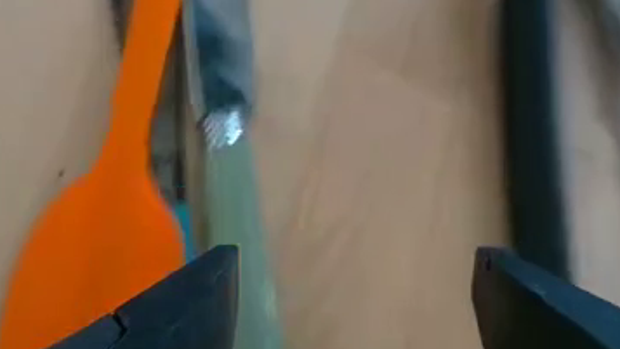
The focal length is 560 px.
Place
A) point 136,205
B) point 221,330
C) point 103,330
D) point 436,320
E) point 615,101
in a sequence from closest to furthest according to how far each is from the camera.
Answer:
1. point 103,330
2. point 221,330
3. point 136,205
4. point 436,320
5. point 615,101

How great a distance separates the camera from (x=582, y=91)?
0.687 ft

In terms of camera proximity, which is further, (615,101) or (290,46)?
(615,101)

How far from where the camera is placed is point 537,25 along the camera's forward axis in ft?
0.621

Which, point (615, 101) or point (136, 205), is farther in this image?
point (615, 101)

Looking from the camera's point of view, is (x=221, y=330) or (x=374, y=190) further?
(x=374, y=190)

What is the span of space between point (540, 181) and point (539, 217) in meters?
0.012

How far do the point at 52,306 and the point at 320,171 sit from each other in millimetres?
79

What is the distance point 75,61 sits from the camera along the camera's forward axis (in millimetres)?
148

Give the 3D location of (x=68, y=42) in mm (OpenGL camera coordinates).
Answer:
(-65, 35, -149)

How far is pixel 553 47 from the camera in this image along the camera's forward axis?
0.191 m

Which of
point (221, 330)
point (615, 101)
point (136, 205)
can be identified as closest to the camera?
point (221, 330)

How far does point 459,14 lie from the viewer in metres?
0.201

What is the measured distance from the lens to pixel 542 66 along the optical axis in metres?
0.187

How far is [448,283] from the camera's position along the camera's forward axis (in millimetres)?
171

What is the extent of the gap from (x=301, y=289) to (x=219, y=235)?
28 millimetres

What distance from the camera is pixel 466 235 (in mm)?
178

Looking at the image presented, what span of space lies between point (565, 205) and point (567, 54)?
2.59 inches

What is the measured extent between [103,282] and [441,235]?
0.100 metres

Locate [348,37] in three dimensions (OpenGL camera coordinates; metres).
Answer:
(0.012, 0.044, -0.181)

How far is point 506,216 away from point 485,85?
0.046 m

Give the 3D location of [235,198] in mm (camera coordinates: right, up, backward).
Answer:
(-20, -6, -148)

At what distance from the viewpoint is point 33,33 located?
14.6 centimetres
